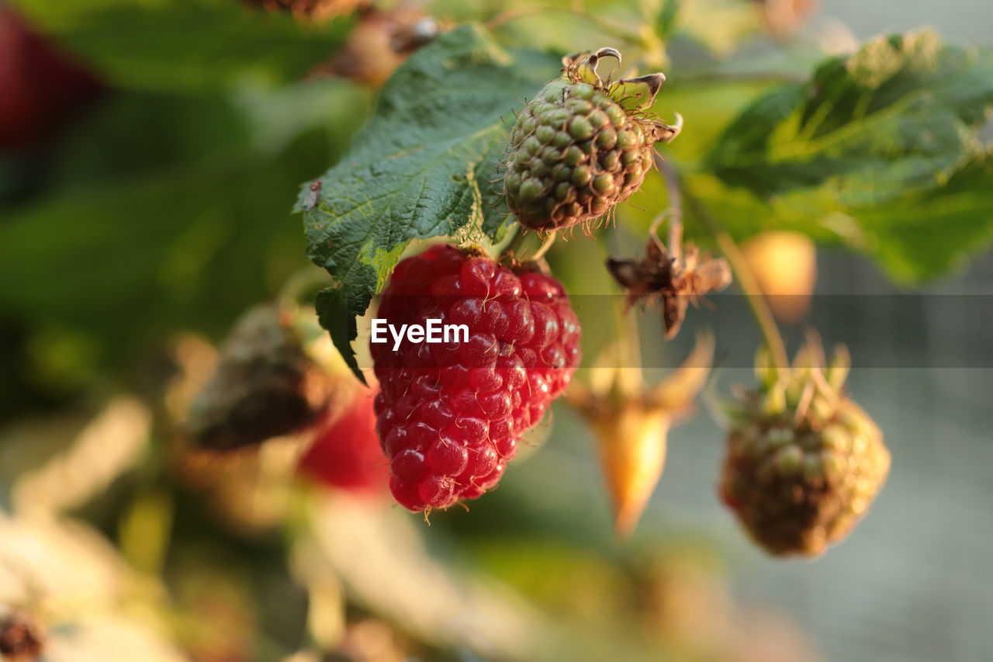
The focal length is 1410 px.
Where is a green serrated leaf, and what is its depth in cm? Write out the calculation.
Position in the image: (418, 168)
Edges: (320, 314), (502, 49)
Size in the image = sqrt((502 - 320)^2 + (314 - 49)^2) = 321 px
Physical size: about 2.7 cm
Distance from the camera = focal length * physical size / size in the image = 1410 * 2.7 / 321 = 11.9 cm
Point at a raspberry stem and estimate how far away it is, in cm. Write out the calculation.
Position in the image: (735, 265)
Edges: (658, 155), (788, 365)
Size in the image = sqrt((788 - 658)^2 + (365 - 155)^2) = 247 px
Physical size: about 2.4 cm
Distance from the camera = focal length * physical size / size in the image = 1410 * 2.4 / 247 = 13.7 cm
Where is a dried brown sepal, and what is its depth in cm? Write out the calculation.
Position in the image: (669, 279)
Edges: (610, 275), (730, 282)
Size in the image = sqrt((730 - 610)^2 + (282 - 275)^2) = 120 px
Physical size: about 1.0 cm
Distance from the camera = focal length * physical size / size in the image = 1410 * 1.0 / 120 = 11.8 cm
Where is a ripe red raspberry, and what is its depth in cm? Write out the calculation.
Position in the image: (471, 377)
Edges: (419, 510), (503, 265)
Size in the image = sqrt((503 - 419)^2 + (510 - 265)^2) = 259 px
Physical size: about 2.1 cm
Distance from the camera = focal length * physical size / size in the image = 1410 * 2.1 / 259 = 11.4 cm
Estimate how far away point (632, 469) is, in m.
0.147
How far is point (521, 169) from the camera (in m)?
0.107
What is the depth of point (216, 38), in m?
0.177
